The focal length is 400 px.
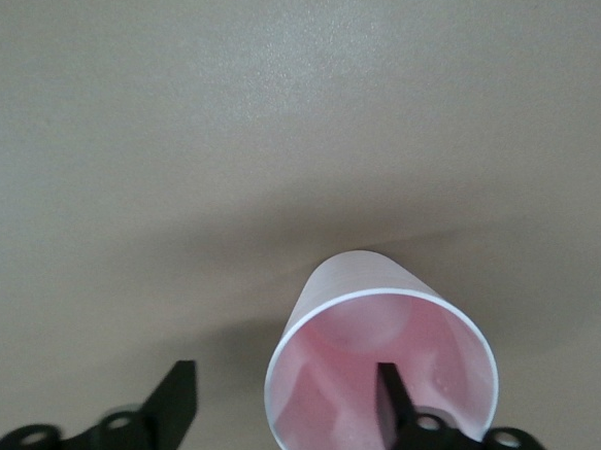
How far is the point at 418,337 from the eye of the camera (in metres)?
0.192

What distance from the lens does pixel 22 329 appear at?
21.8cm

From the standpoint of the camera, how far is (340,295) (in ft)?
0.441

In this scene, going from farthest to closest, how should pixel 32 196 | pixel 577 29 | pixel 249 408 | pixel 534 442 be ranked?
pixel 249 408 → pixel 32 196 → pixel 577 29 → pixel 534 442

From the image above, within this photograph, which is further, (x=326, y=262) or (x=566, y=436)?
(x=566, y=436)

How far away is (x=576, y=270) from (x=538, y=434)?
0.098 metres

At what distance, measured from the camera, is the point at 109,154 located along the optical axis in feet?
0.648

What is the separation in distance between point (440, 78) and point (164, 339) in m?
0.193

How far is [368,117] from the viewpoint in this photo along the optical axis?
0.624ft

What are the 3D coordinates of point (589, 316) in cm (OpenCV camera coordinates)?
(15.4, 4.9, 20.7)

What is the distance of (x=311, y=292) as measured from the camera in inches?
6.36

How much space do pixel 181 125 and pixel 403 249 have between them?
0.126m

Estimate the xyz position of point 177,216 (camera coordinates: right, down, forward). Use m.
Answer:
(-0.062, -0.004, 0.203)

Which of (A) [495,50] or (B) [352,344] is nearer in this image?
(A) [495,50]

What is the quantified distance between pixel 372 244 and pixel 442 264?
0.038m

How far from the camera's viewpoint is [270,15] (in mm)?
183

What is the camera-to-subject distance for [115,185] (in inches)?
7.89
